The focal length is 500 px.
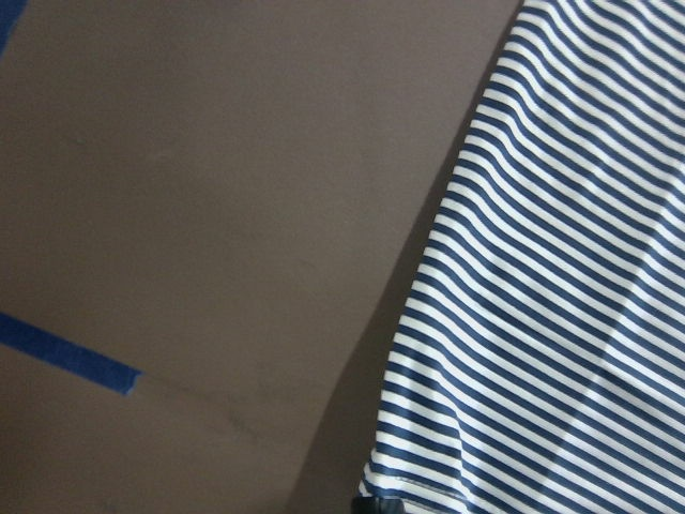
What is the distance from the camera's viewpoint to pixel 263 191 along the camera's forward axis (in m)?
0.181

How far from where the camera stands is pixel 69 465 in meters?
0.176

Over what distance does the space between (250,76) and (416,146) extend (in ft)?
0.215

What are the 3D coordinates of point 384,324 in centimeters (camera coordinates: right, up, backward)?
(1.6, -2.4, -18.6)

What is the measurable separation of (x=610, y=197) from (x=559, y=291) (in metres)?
0.042

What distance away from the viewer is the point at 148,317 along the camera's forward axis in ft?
0.584

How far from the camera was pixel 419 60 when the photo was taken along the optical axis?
0.186 metres

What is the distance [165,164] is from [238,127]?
0.095 ft

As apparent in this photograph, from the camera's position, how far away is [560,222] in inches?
7.51

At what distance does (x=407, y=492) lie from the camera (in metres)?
0.174

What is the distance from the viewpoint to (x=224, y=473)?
0.595ft

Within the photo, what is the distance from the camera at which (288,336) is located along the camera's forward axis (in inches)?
7.20

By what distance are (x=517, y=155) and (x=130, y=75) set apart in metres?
0.145

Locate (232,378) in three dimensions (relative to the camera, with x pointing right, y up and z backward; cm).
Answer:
(-4.0, -4.3, -18.1)

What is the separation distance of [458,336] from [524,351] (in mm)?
27

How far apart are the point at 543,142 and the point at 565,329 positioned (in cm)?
7.2

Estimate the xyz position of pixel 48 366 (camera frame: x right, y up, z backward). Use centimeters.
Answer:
(-10.4, -3.8, -17.5)

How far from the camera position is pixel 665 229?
194 millimetres
